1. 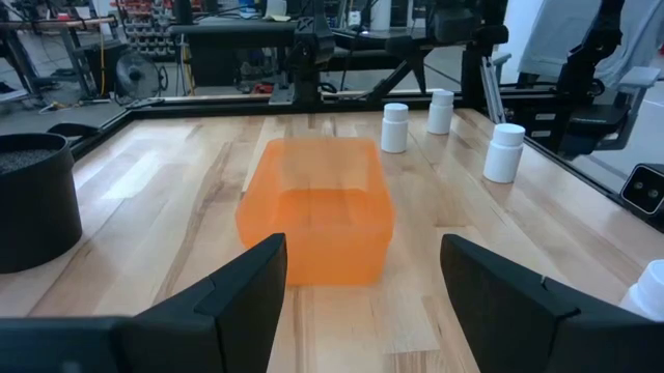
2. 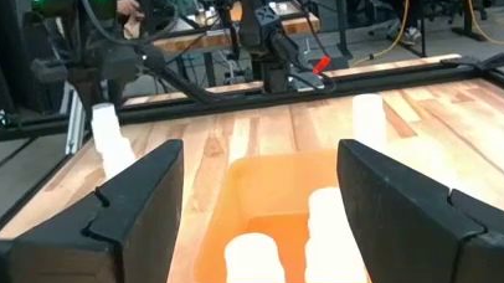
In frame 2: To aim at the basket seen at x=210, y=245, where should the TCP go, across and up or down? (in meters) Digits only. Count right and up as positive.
-0.026, -0.155
